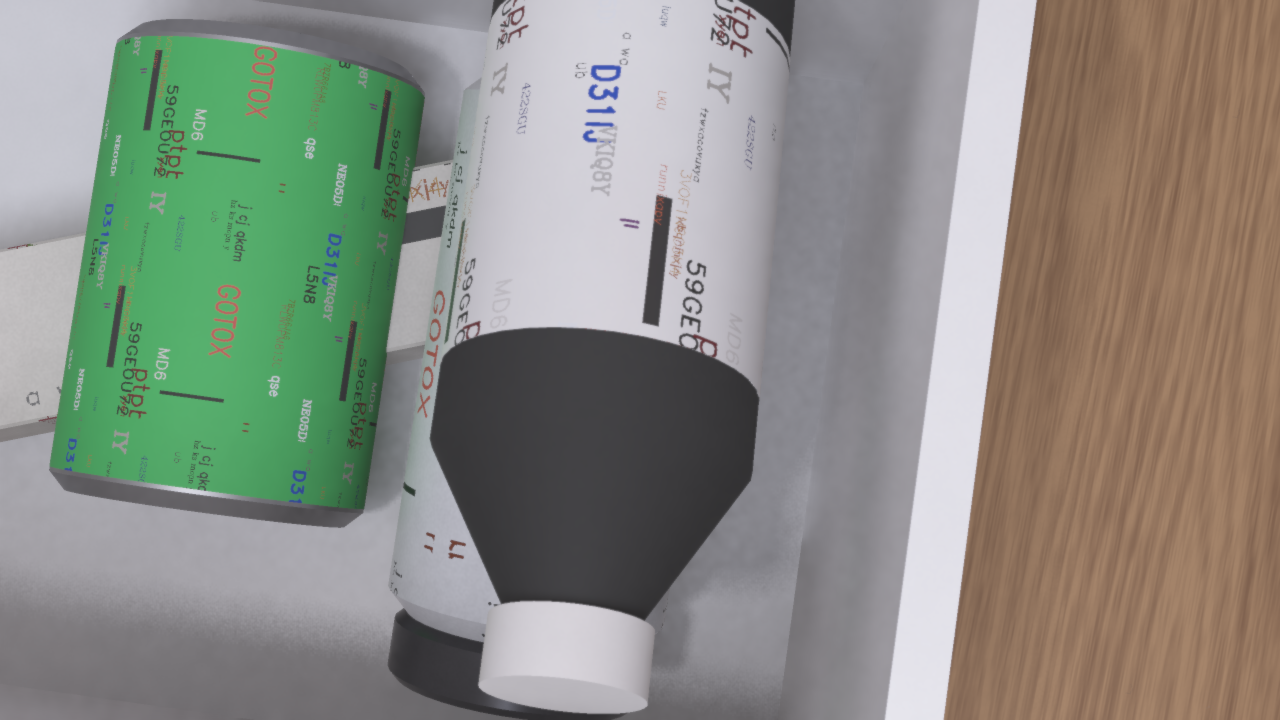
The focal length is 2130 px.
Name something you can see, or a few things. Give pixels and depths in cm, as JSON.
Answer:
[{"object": "bottle", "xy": [608, 321], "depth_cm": 36.8}]

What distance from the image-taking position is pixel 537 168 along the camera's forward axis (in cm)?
38.2

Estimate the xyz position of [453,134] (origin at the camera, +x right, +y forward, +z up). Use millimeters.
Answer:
(-48, 550, 58)

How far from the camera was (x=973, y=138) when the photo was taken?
0.331 metres

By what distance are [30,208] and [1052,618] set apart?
0.926 ft

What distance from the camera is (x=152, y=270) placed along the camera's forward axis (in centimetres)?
47.6

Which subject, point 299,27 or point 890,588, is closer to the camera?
point 890,588

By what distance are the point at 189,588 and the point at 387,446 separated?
0.202 ft

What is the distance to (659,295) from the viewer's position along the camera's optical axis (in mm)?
372

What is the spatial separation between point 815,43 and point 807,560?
12.4cm

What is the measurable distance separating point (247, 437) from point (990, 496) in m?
0.192

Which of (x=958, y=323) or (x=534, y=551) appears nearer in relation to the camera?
(x=958, y=323)

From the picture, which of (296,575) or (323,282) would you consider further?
(296,575)

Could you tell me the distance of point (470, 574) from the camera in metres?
0.456

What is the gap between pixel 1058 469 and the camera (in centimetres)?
54.7

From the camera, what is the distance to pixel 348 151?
0.485 meters

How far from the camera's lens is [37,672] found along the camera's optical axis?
0.541m

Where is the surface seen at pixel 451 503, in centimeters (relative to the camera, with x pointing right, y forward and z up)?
(-4.1, 45.9, -3.1)
